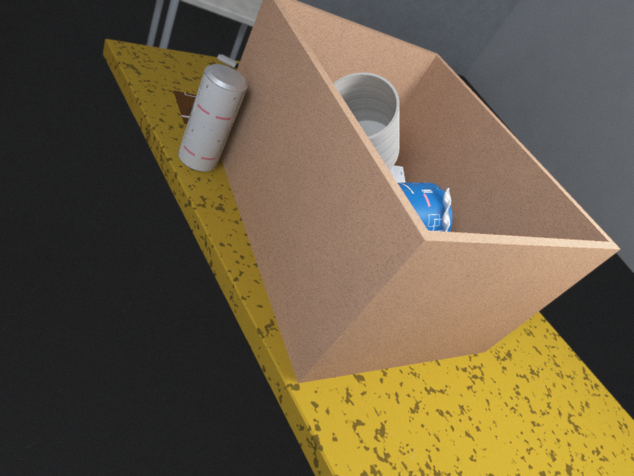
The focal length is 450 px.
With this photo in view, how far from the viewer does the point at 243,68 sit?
23.50 inches

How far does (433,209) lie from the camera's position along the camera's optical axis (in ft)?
1.684

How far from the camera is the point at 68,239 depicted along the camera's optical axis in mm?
1272

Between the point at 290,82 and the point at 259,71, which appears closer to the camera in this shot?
the point at 290,82

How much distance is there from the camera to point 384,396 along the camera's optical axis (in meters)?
0.496

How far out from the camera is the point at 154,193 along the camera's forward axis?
60.70 inches

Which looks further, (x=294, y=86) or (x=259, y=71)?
(x=259, y=71)

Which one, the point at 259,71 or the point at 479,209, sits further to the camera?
the point at 479,209

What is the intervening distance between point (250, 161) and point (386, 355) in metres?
0.285

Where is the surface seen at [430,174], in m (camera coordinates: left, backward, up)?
(-0.176, -0.704, 0.099)

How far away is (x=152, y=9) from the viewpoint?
2.456 meters

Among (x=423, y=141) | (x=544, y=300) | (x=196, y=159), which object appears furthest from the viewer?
(x=423, y=141)

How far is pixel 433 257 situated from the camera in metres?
0.348

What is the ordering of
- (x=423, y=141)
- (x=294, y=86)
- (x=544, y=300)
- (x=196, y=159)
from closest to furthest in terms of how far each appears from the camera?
(x=294, y=86) < (x=544, y=300) < (x=196, y=159) < (x=423, y=141)

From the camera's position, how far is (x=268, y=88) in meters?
0.536

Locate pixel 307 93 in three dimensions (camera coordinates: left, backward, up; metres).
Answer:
(0.009, -0.461, 0.147)

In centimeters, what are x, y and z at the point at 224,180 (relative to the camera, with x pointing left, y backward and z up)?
(12.6, -62.3, 7.9)

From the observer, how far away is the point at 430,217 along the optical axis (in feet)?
1.672

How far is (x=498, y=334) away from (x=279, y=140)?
36.4cm

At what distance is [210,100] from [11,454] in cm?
83.2

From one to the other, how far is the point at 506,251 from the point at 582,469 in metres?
0.358

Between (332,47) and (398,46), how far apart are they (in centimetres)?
10.6

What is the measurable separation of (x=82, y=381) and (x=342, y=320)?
88.7 centimetres
